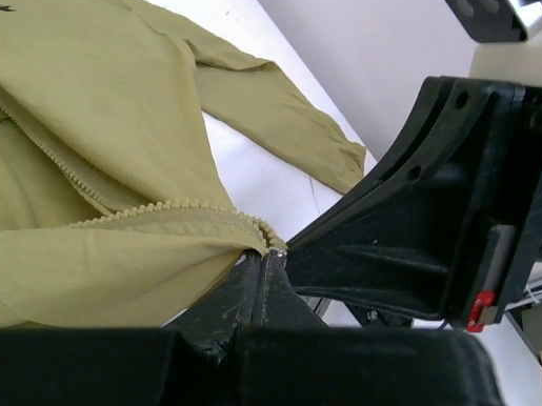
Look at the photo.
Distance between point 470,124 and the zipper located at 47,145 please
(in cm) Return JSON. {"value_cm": 25.1}
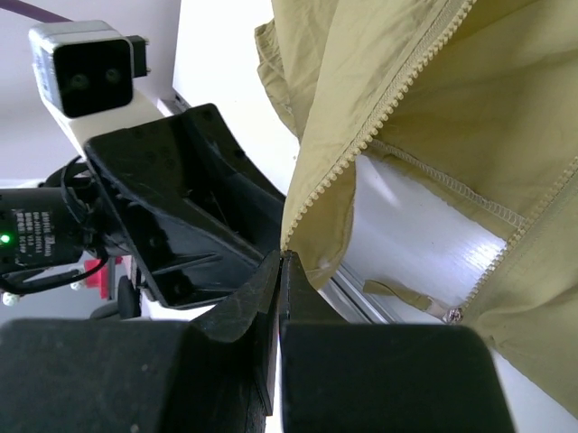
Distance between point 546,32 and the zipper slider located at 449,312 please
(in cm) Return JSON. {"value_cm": 15.4}
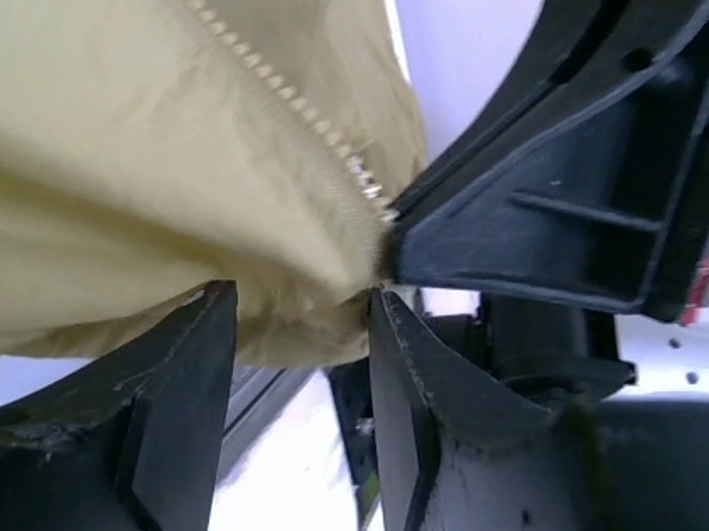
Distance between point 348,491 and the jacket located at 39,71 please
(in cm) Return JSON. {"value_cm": 32.1}
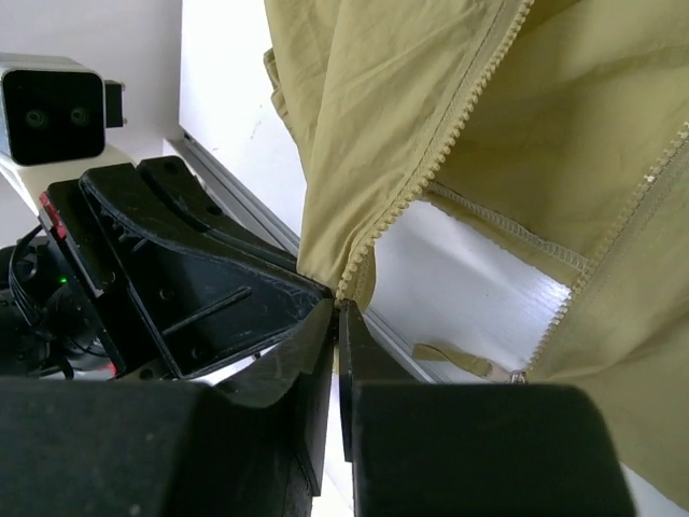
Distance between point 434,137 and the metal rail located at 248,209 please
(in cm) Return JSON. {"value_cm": 34.7}
